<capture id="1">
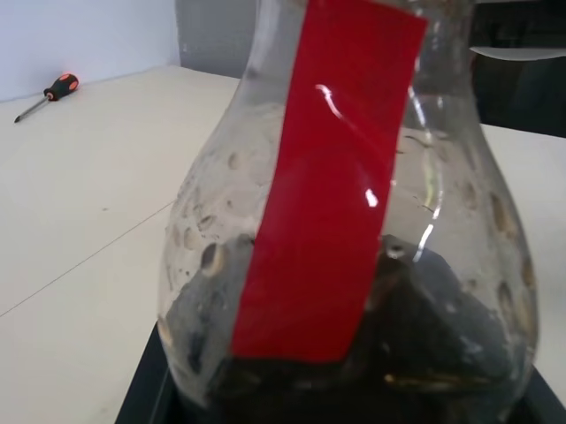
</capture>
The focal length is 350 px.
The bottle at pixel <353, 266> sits 66 mm from the camera.
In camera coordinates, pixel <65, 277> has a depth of 234 mm.
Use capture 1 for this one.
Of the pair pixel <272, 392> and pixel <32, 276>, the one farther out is pixel <32, 276>.
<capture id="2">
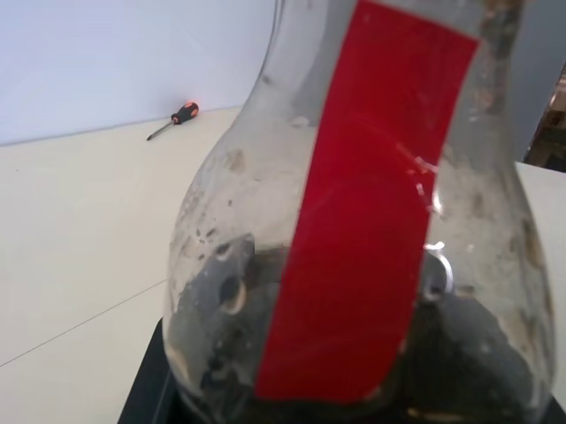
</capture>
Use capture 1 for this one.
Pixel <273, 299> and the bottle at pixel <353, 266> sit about 16 mm from each other.
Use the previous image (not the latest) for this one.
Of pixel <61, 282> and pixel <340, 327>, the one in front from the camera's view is pixel <340, 327>.
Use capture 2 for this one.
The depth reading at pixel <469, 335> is 62 mm.
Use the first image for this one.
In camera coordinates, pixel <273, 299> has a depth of 63 mm.
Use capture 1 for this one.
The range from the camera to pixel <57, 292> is 223 mm.
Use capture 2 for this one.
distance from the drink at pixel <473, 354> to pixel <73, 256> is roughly 316 mm
